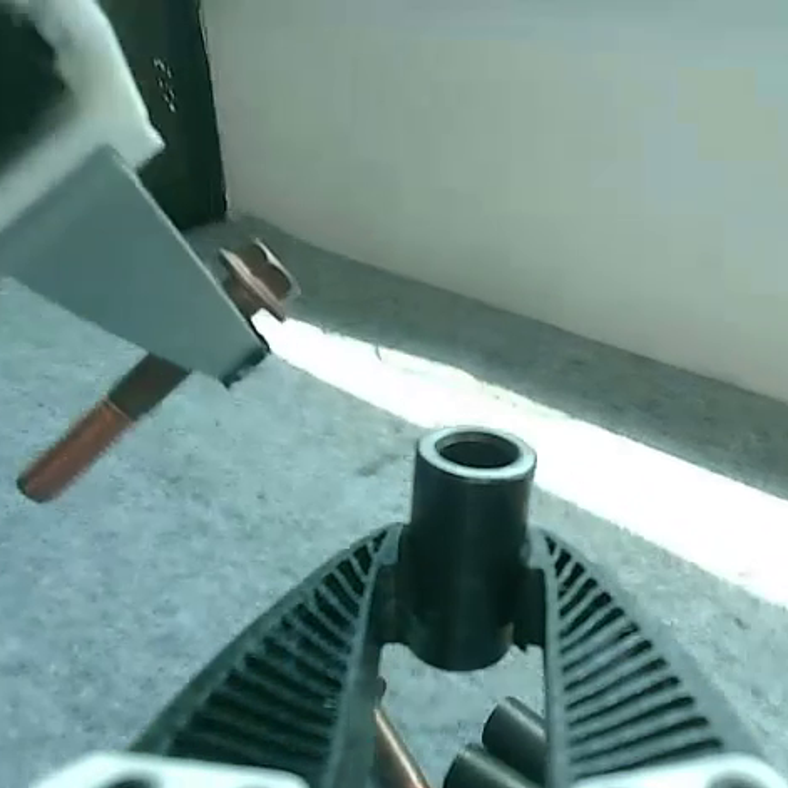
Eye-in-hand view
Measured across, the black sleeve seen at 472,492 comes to 0.7 in.
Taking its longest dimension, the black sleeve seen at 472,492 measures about 1.5 in.
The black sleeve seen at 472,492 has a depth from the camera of 4.3 in.
